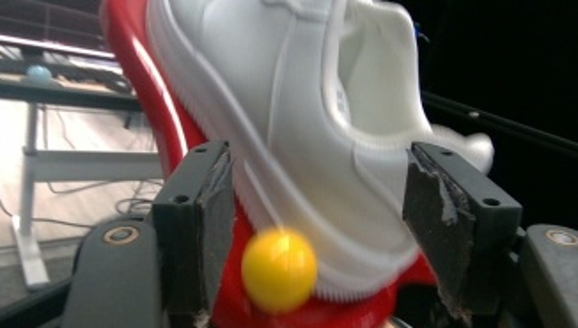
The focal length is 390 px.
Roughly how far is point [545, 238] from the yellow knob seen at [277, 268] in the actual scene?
102 millimetres.
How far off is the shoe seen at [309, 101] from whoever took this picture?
176 millimetres.
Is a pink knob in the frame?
No.
